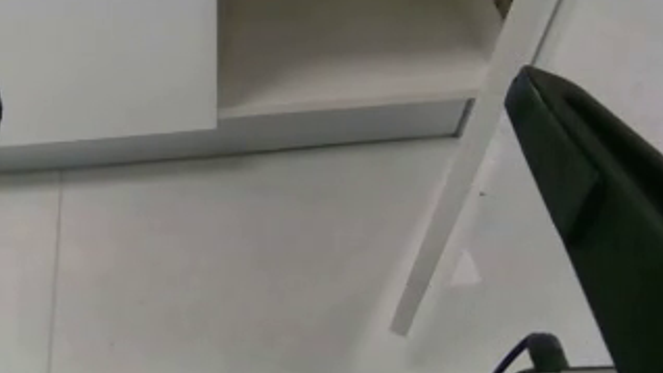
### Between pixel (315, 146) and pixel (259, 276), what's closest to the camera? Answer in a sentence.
It's pixel (259, 276).

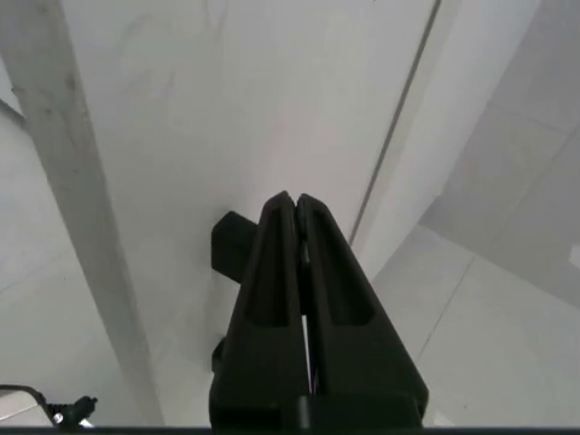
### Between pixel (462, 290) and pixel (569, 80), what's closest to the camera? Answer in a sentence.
It's pixel (569, 80).

